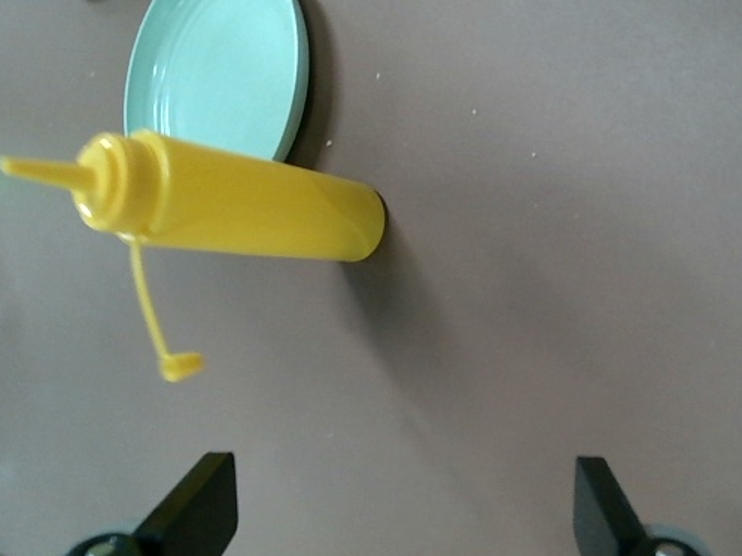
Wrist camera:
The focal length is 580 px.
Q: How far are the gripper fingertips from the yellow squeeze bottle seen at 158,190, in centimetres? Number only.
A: 14.4
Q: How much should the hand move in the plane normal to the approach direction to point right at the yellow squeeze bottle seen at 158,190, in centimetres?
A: 10.0 to the left; 7.9 up
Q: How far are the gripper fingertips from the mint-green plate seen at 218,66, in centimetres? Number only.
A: 36.3
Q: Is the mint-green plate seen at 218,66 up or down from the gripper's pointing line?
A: up
